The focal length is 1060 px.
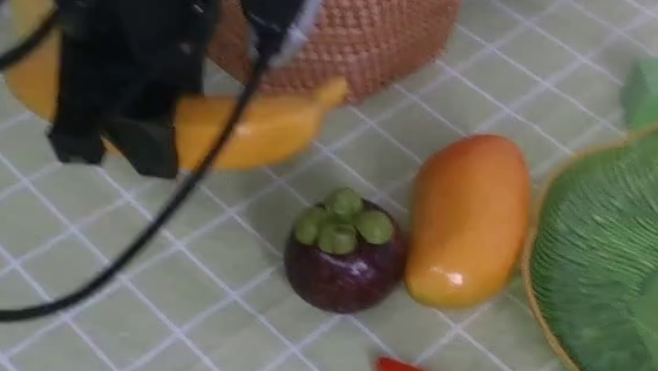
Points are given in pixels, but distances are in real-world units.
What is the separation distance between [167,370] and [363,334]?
0.108 metres

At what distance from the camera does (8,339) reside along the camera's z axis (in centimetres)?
54.5

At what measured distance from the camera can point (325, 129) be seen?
2.236 ft

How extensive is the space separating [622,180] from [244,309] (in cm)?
23.8

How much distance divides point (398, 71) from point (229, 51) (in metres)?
0.111

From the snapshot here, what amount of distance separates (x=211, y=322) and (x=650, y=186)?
275 mm

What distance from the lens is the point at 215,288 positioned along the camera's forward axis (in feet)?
1.917

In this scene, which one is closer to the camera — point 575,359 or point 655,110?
point 575,359

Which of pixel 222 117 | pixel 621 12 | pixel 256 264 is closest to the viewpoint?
pixel 222 117

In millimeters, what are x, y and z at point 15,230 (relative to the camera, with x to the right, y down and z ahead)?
(-179, 25, 596)

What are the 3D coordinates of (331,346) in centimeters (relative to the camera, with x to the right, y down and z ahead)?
(0.1, 8.6, 56.6)

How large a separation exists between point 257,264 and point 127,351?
9.3cm

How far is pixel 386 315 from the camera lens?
58.6cm

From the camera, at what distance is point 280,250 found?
608 mm

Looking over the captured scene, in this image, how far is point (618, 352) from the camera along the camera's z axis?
585 millimetres

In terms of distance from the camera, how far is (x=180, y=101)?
19.78 inches

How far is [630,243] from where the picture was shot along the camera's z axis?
637mm

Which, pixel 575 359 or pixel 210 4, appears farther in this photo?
pixel 575 359

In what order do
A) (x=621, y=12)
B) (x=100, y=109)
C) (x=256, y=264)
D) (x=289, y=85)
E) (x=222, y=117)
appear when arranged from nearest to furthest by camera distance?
(x=100, y=109)
(x=222, y=117)
(x=256, y=264)
(x=289, y=85)
(x=621, y=12)

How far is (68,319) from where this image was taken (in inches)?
21.96

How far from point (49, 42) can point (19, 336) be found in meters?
0.164

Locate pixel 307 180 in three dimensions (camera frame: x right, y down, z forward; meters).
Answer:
(-0.013, -0.003, 0.649)

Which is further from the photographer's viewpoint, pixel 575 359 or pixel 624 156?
pixel 624 156
